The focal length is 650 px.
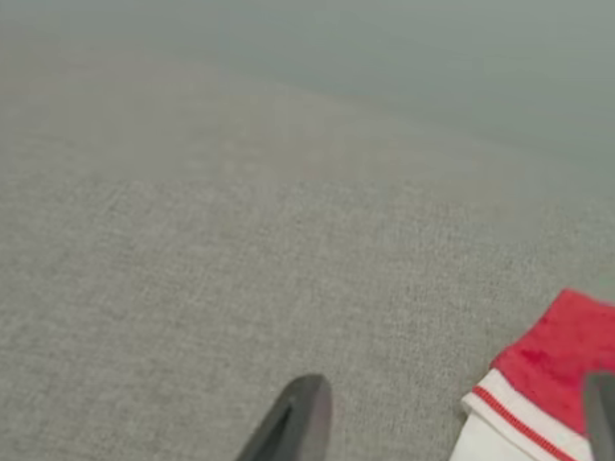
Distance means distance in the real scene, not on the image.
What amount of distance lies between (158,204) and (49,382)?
0.306 ft

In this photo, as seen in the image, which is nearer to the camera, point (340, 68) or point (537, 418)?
point (537, 418)

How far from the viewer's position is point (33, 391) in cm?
19.8

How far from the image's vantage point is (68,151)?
0.999ft

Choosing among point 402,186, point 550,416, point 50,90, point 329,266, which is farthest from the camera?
point 50,90

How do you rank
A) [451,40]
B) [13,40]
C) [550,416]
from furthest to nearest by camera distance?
1. [451,40]
2. [13,40]
3. [550,416]

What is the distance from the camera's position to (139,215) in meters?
0.269

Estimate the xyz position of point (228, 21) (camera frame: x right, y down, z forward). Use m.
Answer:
(-0.069, -0.195, 0.693)

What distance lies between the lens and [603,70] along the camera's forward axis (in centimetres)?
61.0

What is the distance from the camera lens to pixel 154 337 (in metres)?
0.216

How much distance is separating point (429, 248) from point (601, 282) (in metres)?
0.076

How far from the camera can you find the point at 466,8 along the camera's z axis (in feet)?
2.037

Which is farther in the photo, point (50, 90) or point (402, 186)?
point (50, 90)

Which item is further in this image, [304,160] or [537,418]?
[304,160]

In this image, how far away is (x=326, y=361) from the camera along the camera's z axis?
212 millimetres

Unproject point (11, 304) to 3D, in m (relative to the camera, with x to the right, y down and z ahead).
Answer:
(-0.090, 0.025, 0.226)

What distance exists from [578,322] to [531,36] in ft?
1.569

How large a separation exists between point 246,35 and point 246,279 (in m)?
0.497

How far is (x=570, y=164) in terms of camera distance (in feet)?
1.194

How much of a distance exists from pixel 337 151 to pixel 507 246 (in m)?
0.099

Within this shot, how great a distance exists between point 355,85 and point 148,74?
13.34 inches

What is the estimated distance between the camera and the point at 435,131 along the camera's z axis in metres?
0.373

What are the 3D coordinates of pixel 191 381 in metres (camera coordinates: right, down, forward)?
(-0.034, 0.046, 0.203)
